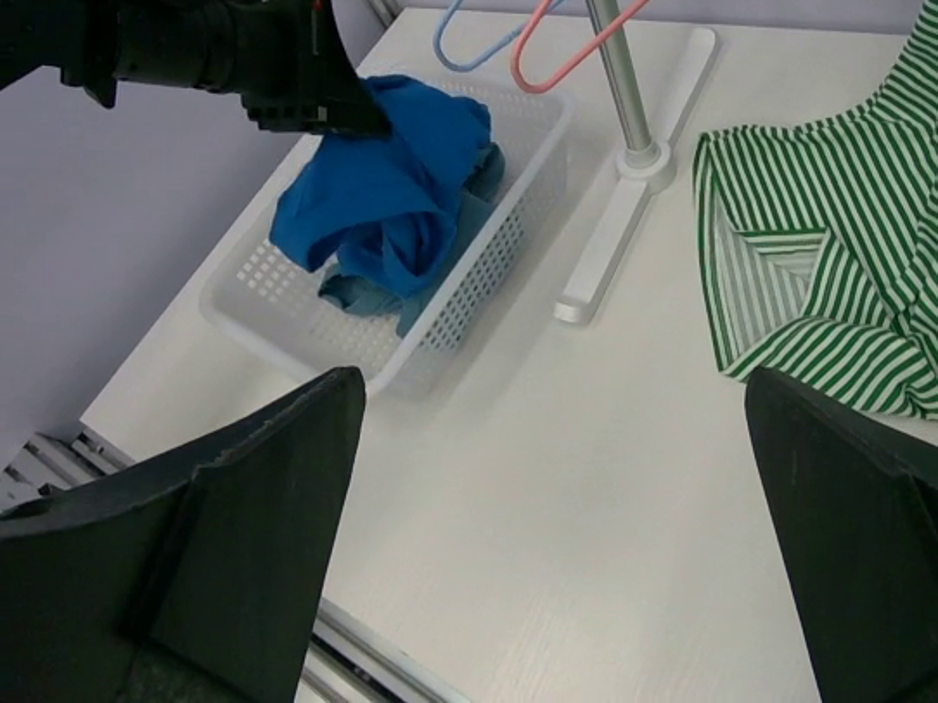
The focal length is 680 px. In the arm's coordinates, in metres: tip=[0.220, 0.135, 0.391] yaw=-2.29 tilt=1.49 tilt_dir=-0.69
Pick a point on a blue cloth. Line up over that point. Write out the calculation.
Blue cloth: at (374, 201)
Where the gripper would land: (747, 636)
Error right in the image ≈ -0.215 m
Error up in the image ≈ 0.286 m
Image right, in the arm's axes = (cos(yaw), sin(yaw)) = (cos(-2.29), sin(-2.29)) = (-0.659, -0.752)
Image up, in the arm's axes = (-sin(yaw), cos(yaw)) = (0.752, -0.659)
Move = error right × image right + error up × image up = -0.215 × (-0.659, -0.752) + 0.286 × (0.752, -0.659) = (0.357, -0.027) m
New position = tip + move = (0.220, 0.135) + (0.357, -0.027) = (0.577, 0.108) m
Length of the move = √(0.357² + (-0.027)²) = 0.358 m
Already lined up (within 0.02 m)? 0.358 ≥ 0.02, so no
